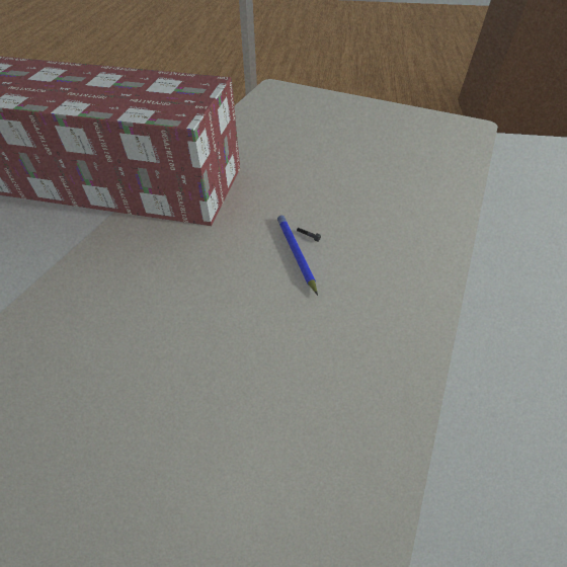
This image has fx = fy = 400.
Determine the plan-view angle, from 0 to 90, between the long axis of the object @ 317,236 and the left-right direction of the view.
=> 33 deg
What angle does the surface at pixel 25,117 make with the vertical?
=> 0 deg
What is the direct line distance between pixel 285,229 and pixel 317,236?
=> 3.0 centimeters
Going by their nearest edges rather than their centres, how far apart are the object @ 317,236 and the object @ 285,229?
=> 0.5 centimeters
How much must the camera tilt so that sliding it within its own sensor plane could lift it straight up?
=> 49 deg
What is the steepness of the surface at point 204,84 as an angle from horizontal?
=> 0 deg
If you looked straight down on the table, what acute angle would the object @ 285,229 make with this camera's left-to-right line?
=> 72 deg
